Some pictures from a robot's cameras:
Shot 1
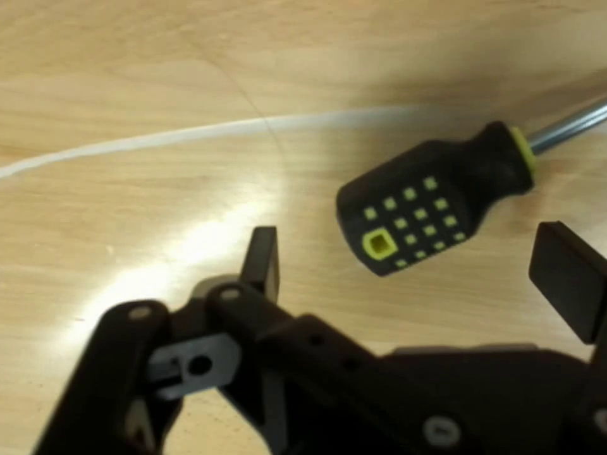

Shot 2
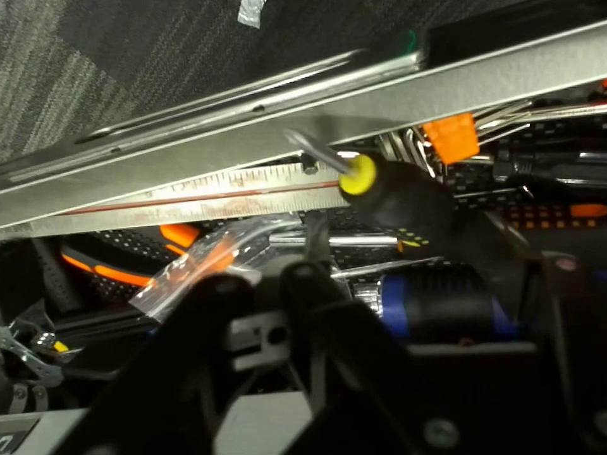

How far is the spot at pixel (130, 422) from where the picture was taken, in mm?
79
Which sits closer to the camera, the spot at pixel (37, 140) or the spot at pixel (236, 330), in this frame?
spot at pixel (236, 330)
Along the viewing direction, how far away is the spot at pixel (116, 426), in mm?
78
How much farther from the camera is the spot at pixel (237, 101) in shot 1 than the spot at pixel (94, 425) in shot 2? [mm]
100
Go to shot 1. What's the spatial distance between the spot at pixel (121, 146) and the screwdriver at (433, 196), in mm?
131
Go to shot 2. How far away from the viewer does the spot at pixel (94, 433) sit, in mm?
77
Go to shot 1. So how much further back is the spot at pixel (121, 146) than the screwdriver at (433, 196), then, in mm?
52
